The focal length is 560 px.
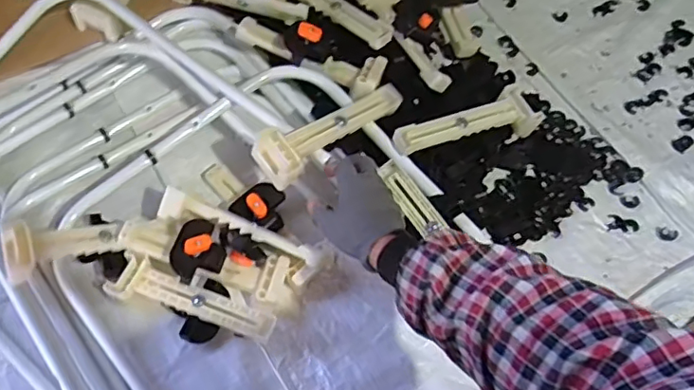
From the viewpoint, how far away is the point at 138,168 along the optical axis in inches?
26.55

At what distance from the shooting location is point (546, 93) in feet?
2.76

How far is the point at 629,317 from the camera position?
392 mm

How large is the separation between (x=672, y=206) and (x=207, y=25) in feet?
2.22

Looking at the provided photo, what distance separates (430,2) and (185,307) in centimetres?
57.5

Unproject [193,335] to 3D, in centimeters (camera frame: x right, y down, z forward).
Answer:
(-17.2, 15.8, 60.8)

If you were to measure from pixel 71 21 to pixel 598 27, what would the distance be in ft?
2.54

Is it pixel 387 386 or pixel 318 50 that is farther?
pixel 318 50

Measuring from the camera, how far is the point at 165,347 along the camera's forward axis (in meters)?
0.63

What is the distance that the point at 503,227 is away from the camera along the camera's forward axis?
0.73m

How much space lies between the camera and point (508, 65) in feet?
2.80

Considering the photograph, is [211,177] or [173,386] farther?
[211,177]

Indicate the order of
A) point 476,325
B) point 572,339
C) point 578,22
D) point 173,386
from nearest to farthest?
1. point 572,339
2. point 476,325
3. point 173,386
4. point 578,22

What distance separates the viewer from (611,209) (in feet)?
2.53

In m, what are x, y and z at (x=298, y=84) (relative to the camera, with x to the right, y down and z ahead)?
(-0.068, -0.149, 0.767)

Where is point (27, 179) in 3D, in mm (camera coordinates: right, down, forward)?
(-397, -19, 661)

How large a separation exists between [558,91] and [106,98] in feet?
2.11

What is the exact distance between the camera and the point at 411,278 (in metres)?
0.48

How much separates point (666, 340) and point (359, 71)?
0.50m

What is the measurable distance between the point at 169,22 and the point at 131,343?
455 mm

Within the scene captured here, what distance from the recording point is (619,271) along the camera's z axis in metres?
0.74

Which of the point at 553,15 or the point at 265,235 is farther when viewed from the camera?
the point at 553,15

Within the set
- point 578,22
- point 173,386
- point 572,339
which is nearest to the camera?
point 572,339
